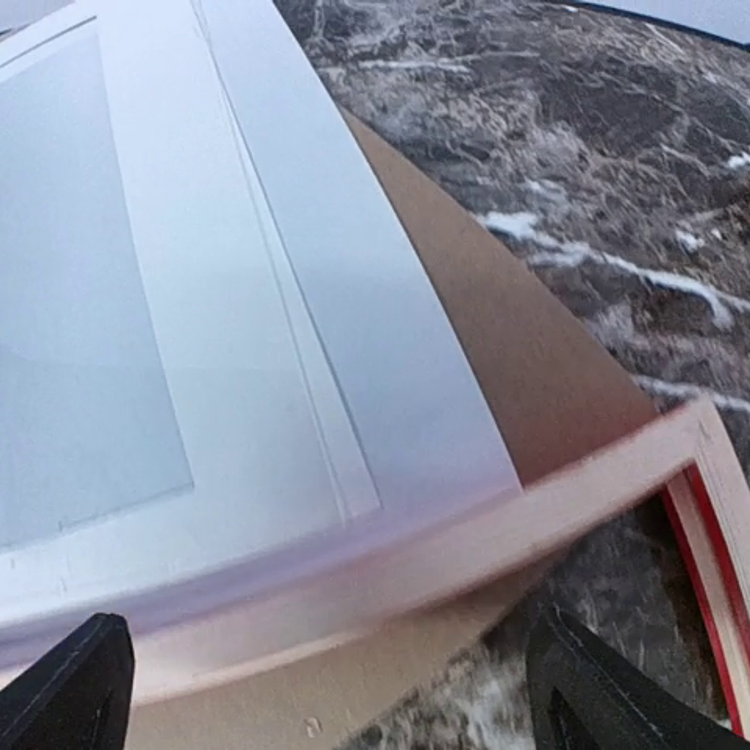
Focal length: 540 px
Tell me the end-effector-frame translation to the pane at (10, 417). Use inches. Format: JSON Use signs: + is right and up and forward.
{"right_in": -4.5, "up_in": 0.1, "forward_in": 3.2}
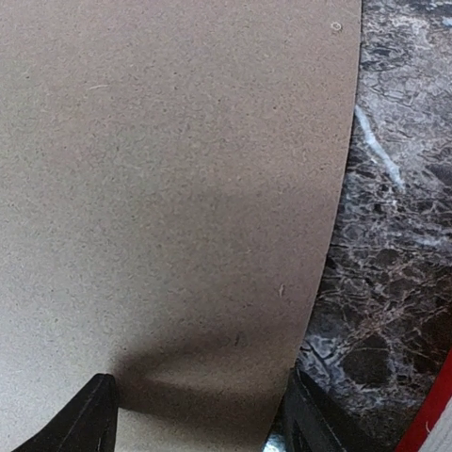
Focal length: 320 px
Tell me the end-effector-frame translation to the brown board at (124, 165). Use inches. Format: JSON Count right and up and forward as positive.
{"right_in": -1.0, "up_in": 2.4, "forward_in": 1.6}
